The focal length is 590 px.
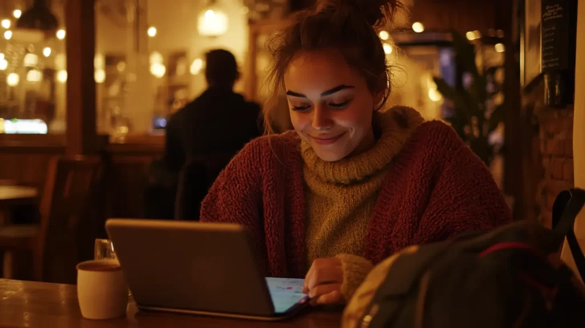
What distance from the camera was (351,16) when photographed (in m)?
1.23

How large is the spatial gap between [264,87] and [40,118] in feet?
12.0

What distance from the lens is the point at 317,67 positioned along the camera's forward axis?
45.3 inches

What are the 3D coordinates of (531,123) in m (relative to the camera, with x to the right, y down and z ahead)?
(1.10, -0.19, 2.75)

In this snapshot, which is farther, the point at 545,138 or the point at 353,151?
the point at 545,138

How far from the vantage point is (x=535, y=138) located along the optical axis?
8.62ft

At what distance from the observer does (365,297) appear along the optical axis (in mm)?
657

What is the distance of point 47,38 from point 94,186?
2.53m

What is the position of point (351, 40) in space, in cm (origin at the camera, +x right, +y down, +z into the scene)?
(12, -25, 119)

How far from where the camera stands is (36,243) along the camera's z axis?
2.91 meters

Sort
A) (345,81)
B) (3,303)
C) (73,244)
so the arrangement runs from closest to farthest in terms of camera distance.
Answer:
(3,303)
(345,81)
(73,244)

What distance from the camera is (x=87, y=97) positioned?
3.62 m

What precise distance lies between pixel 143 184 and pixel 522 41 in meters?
2.40

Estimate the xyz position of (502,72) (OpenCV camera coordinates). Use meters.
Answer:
(1.47, -0.64, 4.16)

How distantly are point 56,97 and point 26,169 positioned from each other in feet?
10.8

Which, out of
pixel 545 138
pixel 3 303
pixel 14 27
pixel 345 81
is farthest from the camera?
pixel 14 27

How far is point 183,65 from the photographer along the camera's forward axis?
7066 millimetres

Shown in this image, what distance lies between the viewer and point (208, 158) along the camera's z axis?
5.88ft

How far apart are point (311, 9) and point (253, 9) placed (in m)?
4.91

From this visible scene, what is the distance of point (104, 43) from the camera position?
7211mm

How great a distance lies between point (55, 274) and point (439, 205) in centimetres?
260

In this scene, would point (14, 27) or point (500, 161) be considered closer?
point (14, 27)

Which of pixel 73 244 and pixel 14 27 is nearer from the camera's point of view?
pixel 73 244
